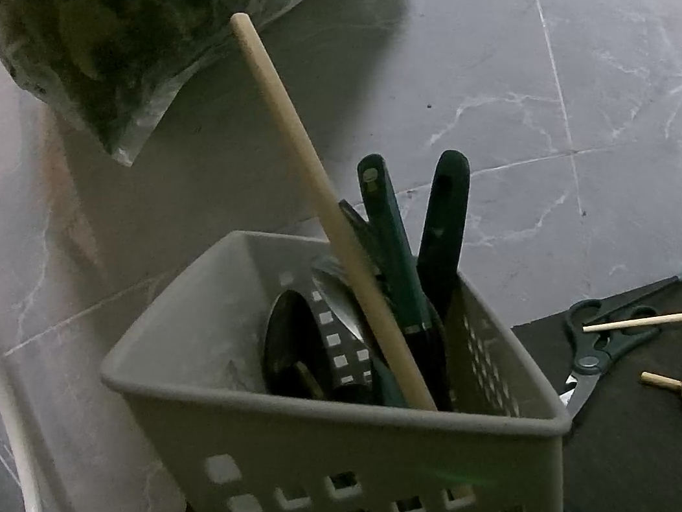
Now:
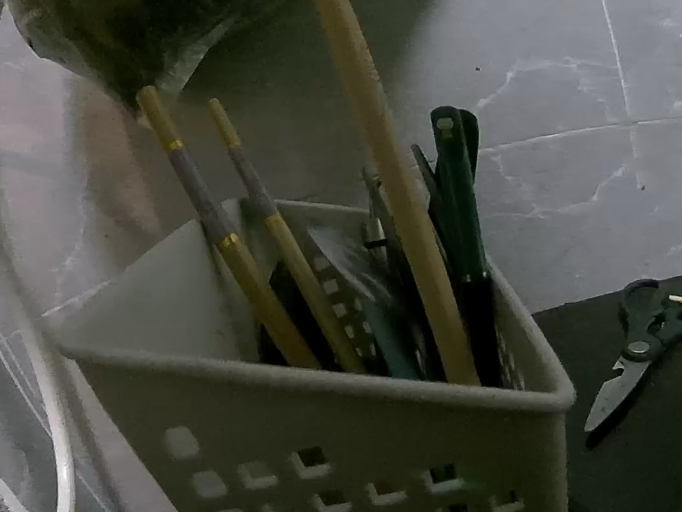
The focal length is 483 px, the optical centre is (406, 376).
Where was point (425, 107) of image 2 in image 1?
[377, 146]
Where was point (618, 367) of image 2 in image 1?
[571, 381]
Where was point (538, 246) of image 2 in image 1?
[486, 273]
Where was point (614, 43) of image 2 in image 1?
[556, 78]
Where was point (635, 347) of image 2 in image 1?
[585, 362]
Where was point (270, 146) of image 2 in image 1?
[231, 183]
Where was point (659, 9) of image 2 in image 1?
[599, 43]
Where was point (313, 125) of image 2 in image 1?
[272, 162]
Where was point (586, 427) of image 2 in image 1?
hidden
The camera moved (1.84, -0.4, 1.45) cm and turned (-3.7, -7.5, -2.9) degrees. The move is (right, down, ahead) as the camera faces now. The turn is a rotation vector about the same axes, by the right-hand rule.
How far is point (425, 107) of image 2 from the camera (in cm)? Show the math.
In image 1: (377, 146)
Lens distortion: too large to triangulate
Depth ≈ 29.9 cm
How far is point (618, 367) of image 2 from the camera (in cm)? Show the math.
In image 1: (571, 381)
Lens distortion: too large to triangulate
Depth ≈ 28.2 cm
